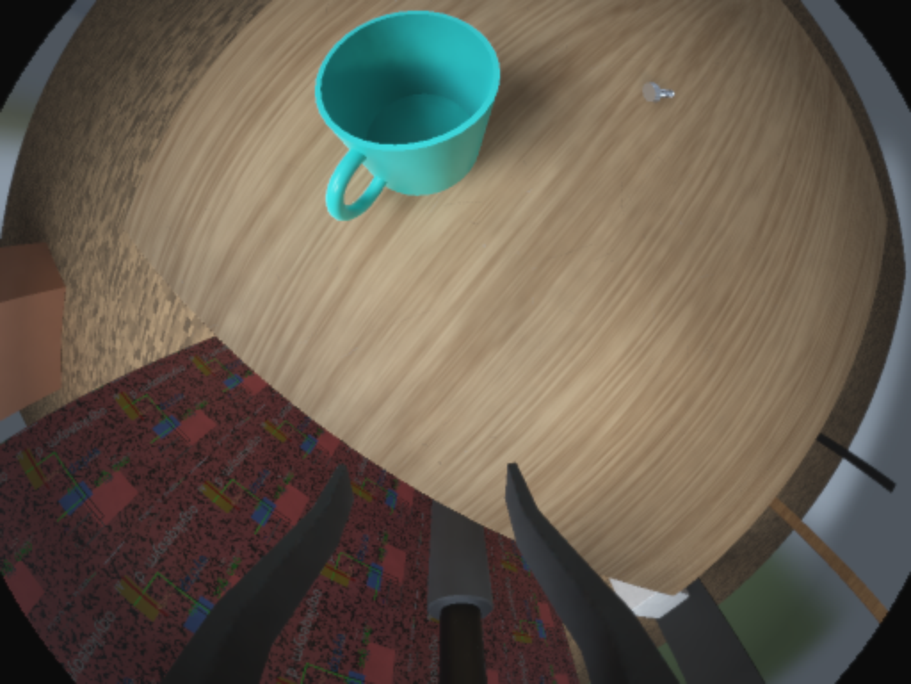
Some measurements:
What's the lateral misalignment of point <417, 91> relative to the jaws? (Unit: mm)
left by 13
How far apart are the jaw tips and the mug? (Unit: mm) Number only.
255
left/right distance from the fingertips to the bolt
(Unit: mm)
right by 190
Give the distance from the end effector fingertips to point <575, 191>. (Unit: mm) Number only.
228
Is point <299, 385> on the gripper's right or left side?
left
